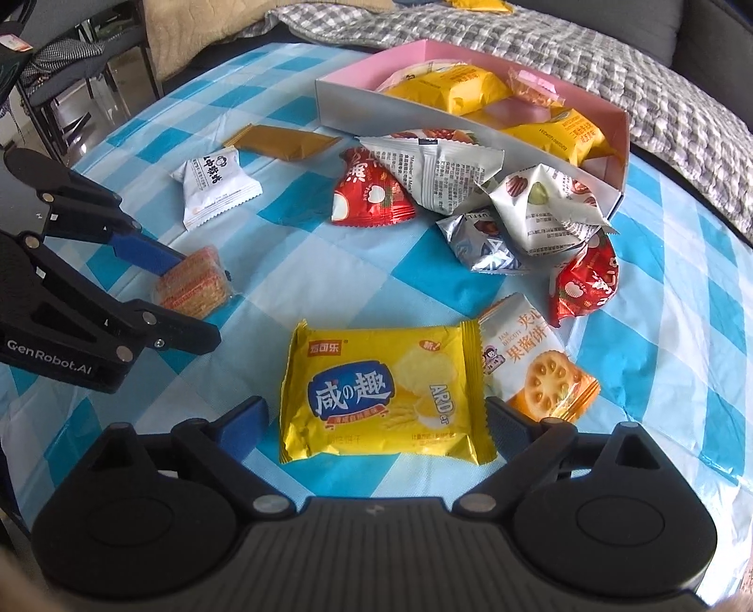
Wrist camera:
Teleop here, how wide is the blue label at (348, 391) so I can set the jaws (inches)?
approximately 0.9 inches

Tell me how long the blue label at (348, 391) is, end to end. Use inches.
approximately 1.4 inches

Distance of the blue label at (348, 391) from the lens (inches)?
approximately 5.4 inches

